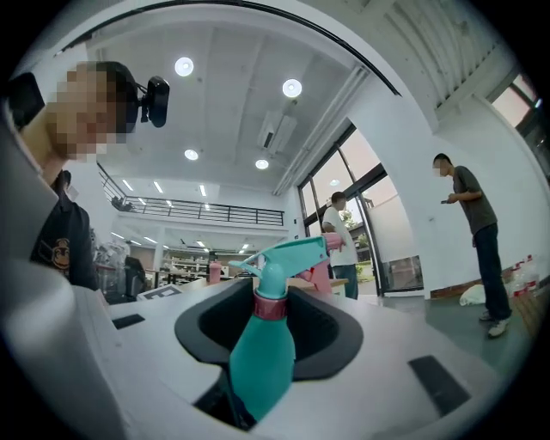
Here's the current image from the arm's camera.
[request] Estimate the camera's range to the spot at [235, 223]. In feet, please. Number only.
[reply] 15.4
[request] The spot at [199, 204] is how far from the camera? In feet, please. Number only.
[reply] 15.7
[request] If you measured from the camera, would the spot at [173, 218] or the spot at [208, 161] be closer?
[reply] spot at [173, 218]
[request] What's the distance to the spot at [180, 252] from the camera position? In feet, please. Number only.
[reply] 15.6
